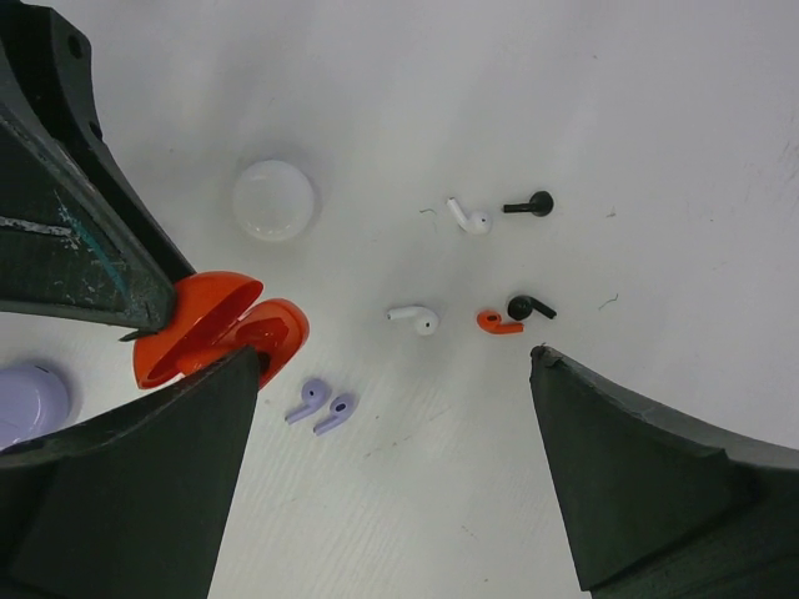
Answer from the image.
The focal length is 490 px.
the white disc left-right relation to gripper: left
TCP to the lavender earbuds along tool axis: 6 cm
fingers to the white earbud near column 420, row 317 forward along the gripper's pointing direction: 11 cm
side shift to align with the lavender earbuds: 5 cm to the left
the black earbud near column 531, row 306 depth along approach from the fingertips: 11 cm
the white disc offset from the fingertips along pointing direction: 15 cm
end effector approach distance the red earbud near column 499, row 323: 10 cm
